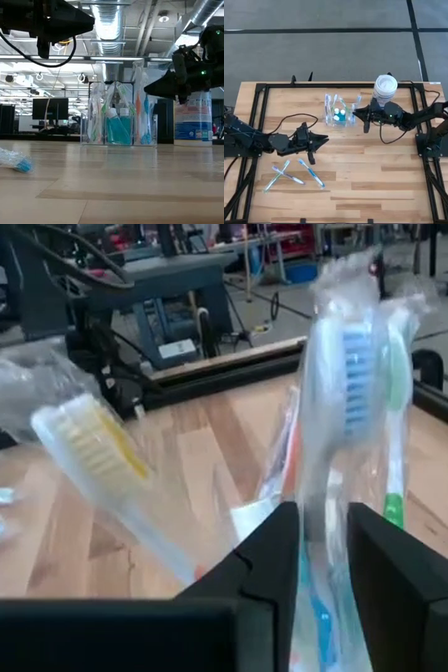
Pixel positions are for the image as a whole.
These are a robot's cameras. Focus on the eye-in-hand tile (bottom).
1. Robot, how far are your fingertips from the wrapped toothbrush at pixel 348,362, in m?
0.042 meters
